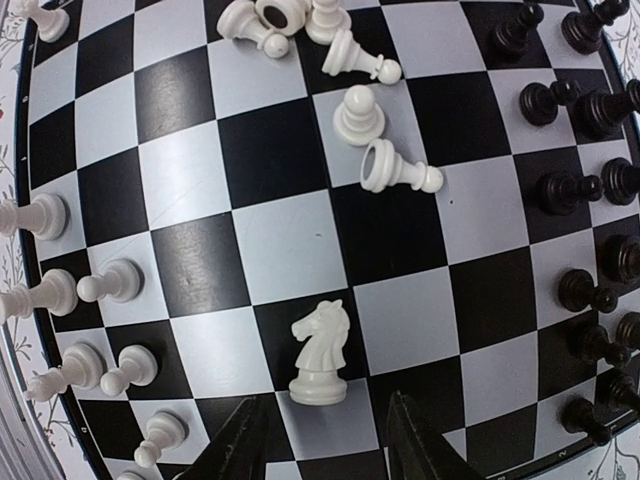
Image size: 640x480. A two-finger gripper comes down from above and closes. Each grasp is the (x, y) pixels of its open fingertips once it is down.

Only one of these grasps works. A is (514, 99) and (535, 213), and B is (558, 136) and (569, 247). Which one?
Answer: B

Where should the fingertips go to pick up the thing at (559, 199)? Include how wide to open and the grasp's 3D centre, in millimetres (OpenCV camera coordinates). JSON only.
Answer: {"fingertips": [[504, 192], [609, 189]], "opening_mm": 49, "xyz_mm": [82, -16, 95]}

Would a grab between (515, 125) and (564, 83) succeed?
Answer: Yes

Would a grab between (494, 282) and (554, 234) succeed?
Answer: No

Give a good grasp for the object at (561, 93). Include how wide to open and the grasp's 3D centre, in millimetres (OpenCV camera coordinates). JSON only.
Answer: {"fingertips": [[504, 134], [572, 76]], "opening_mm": 44, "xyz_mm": [76, -46, 95]}

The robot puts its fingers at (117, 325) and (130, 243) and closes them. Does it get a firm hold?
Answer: Yes

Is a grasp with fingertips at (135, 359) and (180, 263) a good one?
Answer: No

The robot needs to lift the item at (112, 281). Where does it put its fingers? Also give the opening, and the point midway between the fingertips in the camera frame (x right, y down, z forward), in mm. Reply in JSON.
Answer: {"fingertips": [[99, 327], [142, 233]], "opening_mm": 41, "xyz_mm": [-70, 16, 103]}

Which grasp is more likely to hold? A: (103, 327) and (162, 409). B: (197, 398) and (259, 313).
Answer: A

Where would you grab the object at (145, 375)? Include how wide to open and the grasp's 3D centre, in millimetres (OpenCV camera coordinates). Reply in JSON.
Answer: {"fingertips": [[109, 325], [165, 405]], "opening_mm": 35, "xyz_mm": [-66, 46, 104]}

